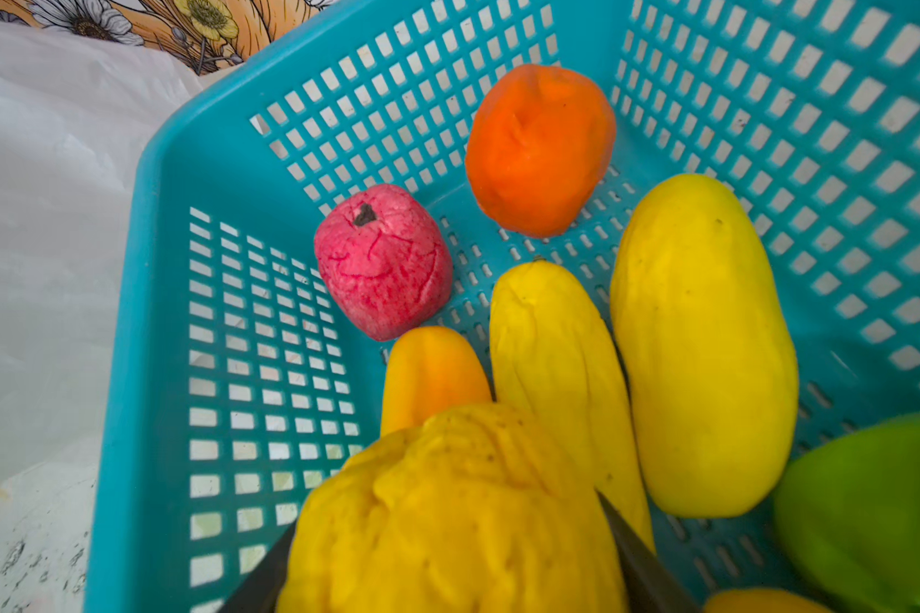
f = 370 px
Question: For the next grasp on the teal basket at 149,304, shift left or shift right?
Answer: That's left.

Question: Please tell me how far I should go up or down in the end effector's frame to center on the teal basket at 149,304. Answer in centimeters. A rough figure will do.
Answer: Move the gripper 3 cm up.

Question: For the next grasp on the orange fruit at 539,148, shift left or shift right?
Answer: That's right.

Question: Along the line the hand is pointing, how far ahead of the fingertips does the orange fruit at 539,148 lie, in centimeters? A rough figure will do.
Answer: Around 10 cm to go.

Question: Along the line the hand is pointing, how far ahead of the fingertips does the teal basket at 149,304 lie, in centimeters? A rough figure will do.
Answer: Around 5 cm forward.

